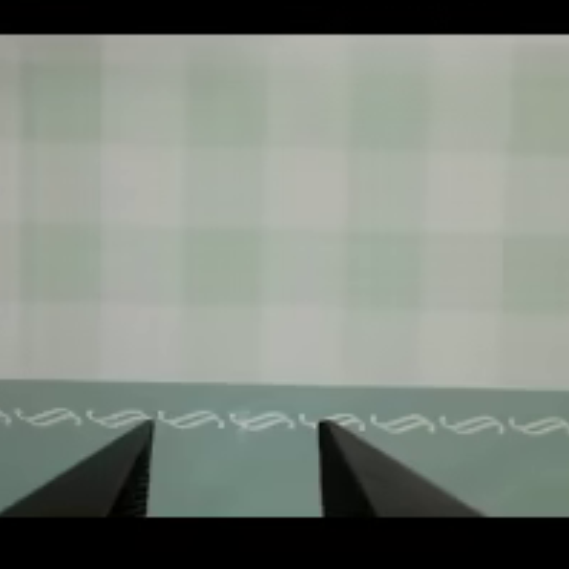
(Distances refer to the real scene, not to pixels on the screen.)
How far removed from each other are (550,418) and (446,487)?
2.47 inches

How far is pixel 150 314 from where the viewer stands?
1.074 feet

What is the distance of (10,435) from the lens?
0.320 metres

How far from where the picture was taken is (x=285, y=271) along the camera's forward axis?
0.334 metres

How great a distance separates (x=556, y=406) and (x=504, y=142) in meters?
0.136

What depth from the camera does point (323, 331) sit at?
0.335m

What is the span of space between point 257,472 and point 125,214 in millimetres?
147

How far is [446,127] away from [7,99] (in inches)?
8.64

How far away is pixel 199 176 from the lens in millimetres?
330

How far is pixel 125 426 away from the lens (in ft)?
1.067

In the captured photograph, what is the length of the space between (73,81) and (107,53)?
0.073ft

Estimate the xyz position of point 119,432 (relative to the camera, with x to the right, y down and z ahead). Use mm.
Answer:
(-83, 75, 325)

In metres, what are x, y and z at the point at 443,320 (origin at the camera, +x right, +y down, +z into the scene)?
(0.080, 0.018, 0.341)

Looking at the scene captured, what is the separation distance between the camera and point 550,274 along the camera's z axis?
346 mm

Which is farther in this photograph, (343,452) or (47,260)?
(47,260)

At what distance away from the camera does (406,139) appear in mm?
340

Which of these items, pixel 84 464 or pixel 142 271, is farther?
pixel 142 271

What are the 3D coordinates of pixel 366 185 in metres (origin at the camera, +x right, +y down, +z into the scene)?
(0.041, -0.050, 0.339)

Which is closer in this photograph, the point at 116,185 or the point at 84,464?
the point at 84,464

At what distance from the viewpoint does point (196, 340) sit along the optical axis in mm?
329

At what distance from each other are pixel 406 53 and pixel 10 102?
0.651 ft
